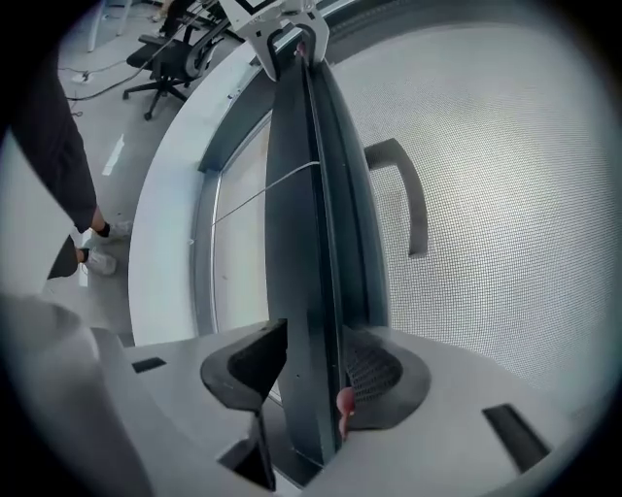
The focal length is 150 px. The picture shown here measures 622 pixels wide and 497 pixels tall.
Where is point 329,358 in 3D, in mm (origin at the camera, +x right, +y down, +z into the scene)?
(15, 97, 110)

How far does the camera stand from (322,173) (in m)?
0.13

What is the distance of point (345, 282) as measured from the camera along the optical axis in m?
0.11

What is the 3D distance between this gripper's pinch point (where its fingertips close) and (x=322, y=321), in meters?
0.02

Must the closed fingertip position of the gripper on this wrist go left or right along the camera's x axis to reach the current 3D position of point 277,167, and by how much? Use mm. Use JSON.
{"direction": "left", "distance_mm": 36}

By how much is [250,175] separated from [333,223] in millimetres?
485

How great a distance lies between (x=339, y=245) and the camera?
117 mm

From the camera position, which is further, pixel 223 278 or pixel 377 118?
pixel 223 278

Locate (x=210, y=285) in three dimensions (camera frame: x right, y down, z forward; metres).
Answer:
(-0.459, 0.166, 0.566)

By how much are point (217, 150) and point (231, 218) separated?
34.0 cm

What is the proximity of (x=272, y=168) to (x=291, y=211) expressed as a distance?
3.01 inches

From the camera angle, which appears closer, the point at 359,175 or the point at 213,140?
the point at 359,175

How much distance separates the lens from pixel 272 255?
154 millimetres

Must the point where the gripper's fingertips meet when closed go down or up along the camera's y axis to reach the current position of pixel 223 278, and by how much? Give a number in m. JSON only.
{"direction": "down", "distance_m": 0.067}

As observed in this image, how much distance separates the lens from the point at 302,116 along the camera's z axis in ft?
0.46

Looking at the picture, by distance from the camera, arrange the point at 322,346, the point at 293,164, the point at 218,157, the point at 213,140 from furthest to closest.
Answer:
the point at 218,157
the point at 213,140
the point at 293,164
the point at 322,346

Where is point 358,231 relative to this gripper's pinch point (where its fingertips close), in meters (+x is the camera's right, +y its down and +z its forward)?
(0.043, -0.067, 0.007)

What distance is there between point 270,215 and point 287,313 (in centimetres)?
10.8

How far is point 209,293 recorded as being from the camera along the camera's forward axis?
55.7 cm

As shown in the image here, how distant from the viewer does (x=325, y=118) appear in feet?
0.43

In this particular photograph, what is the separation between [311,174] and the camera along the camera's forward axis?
12.8cm

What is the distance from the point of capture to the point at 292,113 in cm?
15.4

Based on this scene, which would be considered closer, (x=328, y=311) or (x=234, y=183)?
(x=328, y=311)

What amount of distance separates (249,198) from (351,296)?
18.22 inches

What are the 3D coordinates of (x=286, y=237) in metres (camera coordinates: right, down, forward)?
(-0.027, -0.011, 0.143)

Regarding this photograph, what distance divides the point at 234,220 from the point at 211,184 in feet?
1.12

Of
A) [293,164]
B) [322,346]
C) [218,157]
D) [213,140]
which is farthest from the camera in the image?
[218,157]
